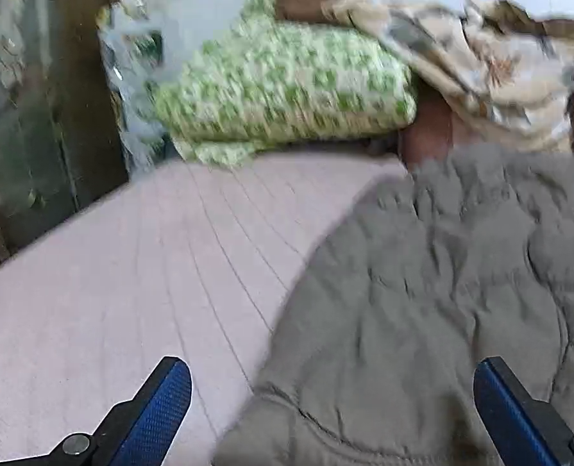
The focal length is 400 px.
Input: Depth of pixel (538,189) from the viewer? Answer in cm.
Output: 24
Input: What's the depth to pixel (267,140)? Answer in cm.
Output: 75
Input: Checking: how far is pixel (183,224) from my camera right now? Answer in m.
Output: 0.53
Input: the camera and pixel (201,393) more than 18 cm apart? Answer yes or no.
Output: yes
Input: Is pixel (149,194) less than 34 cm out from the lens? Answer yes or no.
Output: no
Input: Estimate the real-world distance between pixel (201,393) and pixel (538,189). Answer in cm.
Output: 27
